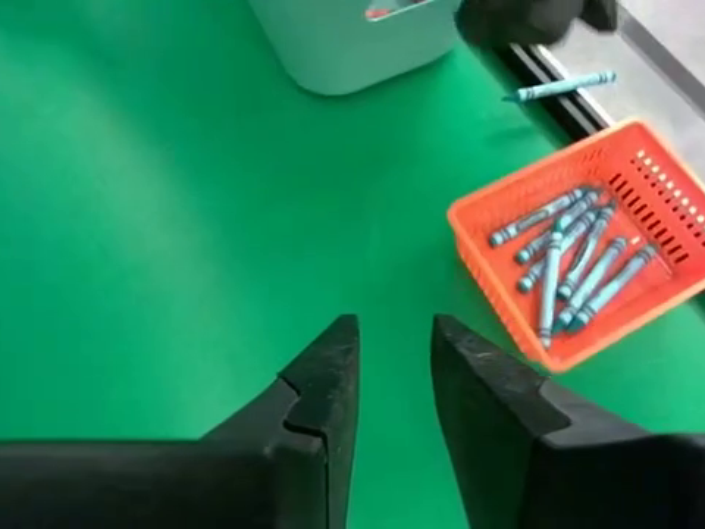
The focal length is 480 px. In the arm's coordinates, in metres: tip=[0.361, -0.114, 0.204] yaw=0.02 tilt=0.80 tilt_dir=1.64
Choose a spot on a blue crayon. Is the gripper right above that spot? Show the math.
Blue crayon: pixel (642, 257)
Where the gripper would land: (392, 433)
Offset right in the image ≈ 0.173 m
Offset up in the image ≈ 0.111 m
Image right, in the arm's axes = (cos(yaw), sin(yaw)) = (cos(0.02), sin(0.02)) = (1.000, 0.020)
Image up, in the arm's axes = (-sin(yaw), cos(yaw)) = (-0.020, 1.000)
Move = offset right × image right + offset up × image up = 0.173 × (1.000, 0.020) + 0.111 × (-0.020, 1.000) = (0.171, 0.114) m
Goal = tip + move = (0.361, -0.114) + (0.171, 0.114) = (0.532, 0.000) m
Length of the move = √(0.171² + 0.114²) = 0.206 m
Lined up (within 0.02 m)? 0.206 ≥ 0.02, so no
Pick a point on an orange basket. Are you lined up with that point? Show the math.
Orange basket: pixel (671, 213)
Where the gripper would land: (392, 433)
Offset right in the image ≈ 0.189 m
Offset up in the image ≈ 0.133 m
Image right, in the arm's axes = (cos(yaw), sin(yaw)) = (cos(0.02), sin(0.02)) = (1.000, 0.020)
Image up, in the arm's axes = (-sin(yaw), cos(yaw)) = (-0.020, 1.000)
Move = offset right × image right + offset up × image up = 0.189 × (1.000, 0.020) + 0.133 × (-0.020, 1.000) = (0.186, 0.137) m
Goal = tip + move = (0.361, -0.114) + (0.186, 0.137) = (0.547, 0.023) m
Length of the move = √(0.186² + 0.137²) = 0.231 m
Lined up (within 0.02 m)? 0.231 ≥ 0.02, so no
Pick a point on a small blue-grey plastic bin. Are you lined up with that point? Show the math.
Small blue-grey plastic bin: pixel (344, 50)
Where the gripper would land: (392, 433)
Offset right in the image ≈ -0.026 m
Offset up in the image ≈ 0.235 m
Image right, in the arm's axes = (cos(yaw), sin(yaw)) = (cos(0.02), sin(0.02)) = (1.000, 0.020)
Image up, in the arm's axes = (-sin(yaw), cos(yaw)) = (-0.020, 1.000)
Move = offset right × image right + offset up × image up = -0.026 × (1.000, 0.020) + 0.235 × (-0.020, 1.000) = (-0.031, 0.234) m
Goal = tip + move = (0.361, -0.114) + (-0.031, 0.234) = (0.330, 0.120) m
Length of the move = √((-0.031)² + 0.234²) = 0.236 m
Lined up (within 0.02 m)? 0.236 ≥ 0.02, so no
